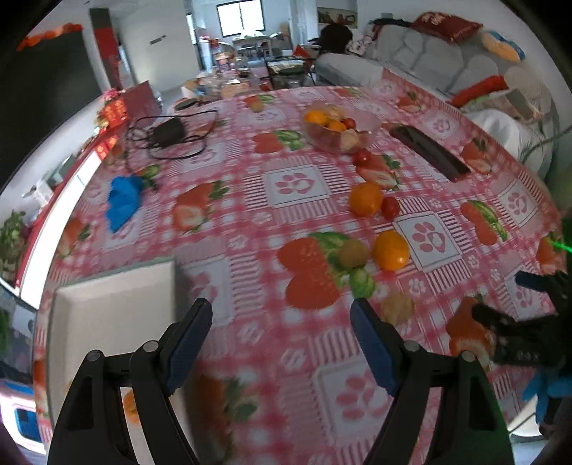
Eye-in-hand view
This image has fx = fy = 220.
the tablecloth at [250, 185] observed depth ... 10.8 in
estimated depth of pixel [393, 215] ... 8.4 in
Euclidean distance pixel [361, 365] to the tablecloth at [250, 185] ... 9.3 in
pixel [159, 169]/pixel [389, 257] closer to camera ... Pixel [389, 257]
